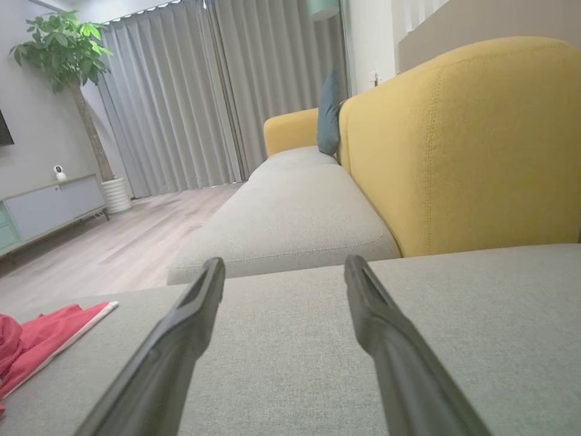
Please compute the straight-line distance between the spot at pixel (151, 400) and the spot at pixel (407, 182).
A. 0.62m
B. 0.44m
A
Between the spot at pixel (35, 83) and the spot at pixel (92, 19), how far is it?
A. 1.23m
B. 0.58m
A
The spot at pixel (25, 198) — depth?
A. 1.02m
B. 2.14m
B
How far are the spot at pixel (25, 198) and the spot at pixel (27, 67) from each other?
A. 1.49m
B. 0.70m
A
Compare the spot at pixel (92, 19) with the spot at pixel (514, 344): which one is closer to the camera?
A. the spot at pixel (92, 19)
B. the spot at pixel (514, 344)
B
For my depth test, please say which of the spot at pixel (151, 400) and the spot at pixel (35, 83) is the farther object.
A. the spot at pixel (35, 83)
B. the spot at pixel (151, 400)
A
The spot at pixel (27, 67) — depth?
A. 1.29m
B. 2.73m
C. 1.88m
B
